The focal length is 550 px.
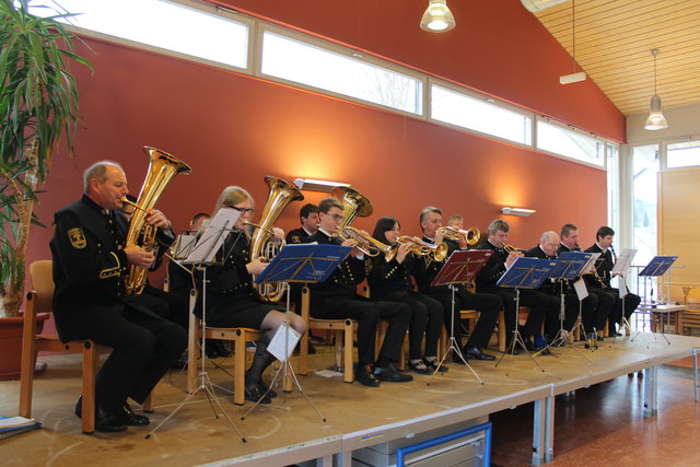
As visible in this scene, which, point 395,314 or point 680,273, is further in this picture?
point 680,273

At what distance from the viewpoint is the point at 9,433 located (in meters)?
2.63

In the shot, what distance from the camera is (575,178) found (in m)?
10.7

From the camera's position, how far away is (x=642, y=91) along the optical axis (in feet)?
36.2

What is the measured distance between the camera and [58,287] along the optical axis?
9.16ft

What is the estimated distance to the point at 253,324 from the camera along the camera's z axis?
334cm

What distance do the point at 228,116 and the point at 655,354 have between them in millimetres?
4890

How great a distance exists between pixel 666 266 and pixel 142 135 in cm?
608

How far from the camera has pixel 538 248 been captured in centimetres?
609

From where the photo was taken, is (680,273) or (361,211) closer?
(361,211)

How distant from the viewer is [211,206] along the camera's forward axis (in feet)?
18.4

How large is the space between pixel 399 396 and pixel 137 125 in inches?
137

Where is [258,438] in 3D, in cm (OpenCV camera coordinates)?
(-45, 100, 268)

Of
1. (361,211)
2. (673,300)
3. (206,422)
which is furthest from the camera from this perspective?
(673,300)

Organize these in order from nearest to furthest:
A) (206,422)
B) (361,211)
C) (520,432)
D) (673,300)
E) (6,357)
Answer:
(206,422), (6,357), (520,432), (361,211), (673,300)

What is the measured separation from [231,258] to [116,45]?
107 inches

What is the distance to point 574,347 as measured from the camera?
19.0 ft

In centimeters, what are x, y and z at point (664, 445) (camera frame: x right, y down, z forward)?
(237, 160, 411)

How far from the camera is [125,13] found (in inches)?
199

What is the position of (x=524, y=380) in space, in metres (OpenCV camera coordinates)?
(1.31, 1.10, 4.11)

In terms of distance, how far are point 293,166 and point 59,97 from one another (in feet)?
9.21

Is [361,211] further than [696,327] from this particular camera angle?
No

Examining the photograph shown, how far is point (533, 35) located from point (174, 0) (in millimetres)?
6550
